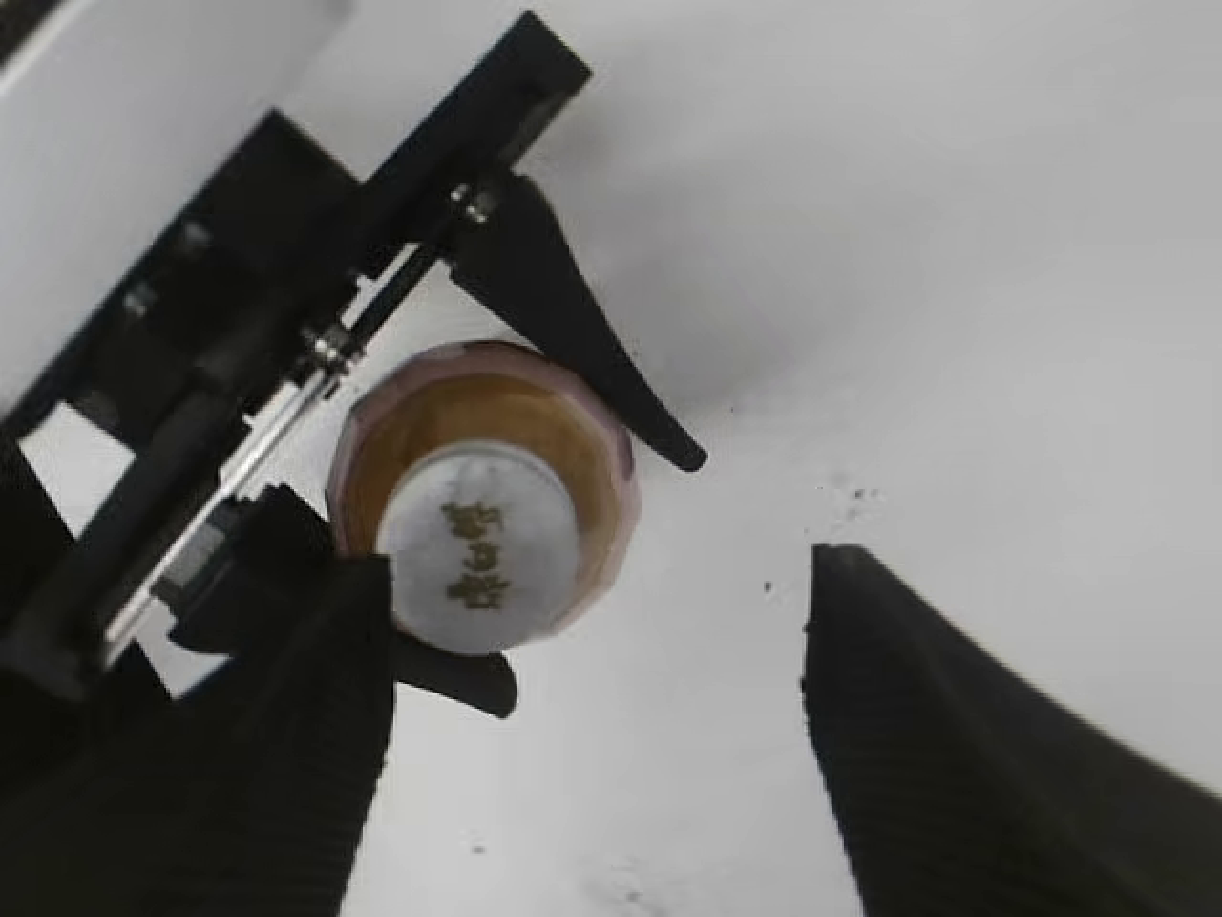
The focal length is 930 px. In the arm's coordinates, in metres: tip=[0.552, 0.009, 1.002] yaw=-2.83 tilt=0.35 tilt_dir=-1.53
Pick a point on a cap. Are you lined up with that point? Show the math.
Cap: pixel (482, 549)
Going straight down, the gripper lands at: (576, 543)
Error right in the image ≈ -0.016 m
Error up in the image ≈ 0.008 m
Image right, in the arm's axes = (cos(yaw), sin(yaw)) = (cos(-2.83), sin(-2.83)) = (-0.952, -0.307)
Image up, in the arm's axes = (-sin(yaw), cos(yaw)) = (0.307, -0.952)
Move = error right × image right + error up × image up = -0.016 × (-0.952, -0.307) + 0.008 × (0.307, -0.952) = (0.018, -0.003) m
Goal = tip + move = (0.552, 0.009) + (0.018, -0.003) = (0.570, 0.006) m
Distance to move = √(0.018² + (-0.003)²) = 0.018 m
Lined up (within 0.02 m)? 0.018 < 0.02, so yes
